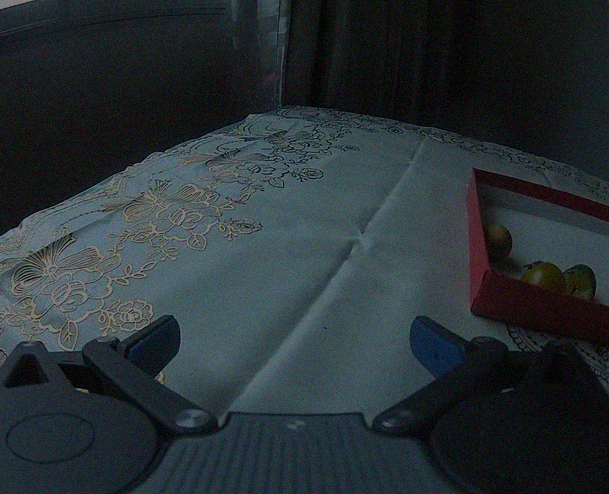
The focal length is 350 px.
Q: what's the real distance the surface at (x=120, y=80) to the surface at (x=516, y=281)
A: 77.1 centimeters
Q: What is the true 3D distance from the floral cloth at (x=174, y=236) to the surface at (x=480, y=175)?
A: 29.3 centimeters
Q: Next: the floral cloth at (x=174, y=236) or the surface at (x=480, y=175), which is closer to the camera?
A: the floral cloth at (x=174, y=236)
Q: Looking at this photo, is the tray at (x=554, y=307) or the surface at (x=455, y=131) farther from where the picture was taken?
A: the surface at (x=455, y=131)
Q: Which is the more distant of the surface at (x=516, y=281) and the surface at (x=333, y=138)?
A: the surface at (x=333, y=138)
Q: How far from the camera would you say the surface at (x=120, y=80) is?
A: 61.1 centimeters
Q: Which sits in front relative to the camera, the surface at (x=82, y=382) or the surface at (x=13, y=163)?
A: the surface at (x=82, y=382)
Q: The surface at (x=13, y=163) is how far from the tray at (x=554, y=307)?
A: 87.0 centimeters
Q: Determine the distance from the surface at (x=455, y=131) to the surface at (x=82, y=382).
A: 138.2 centimeters
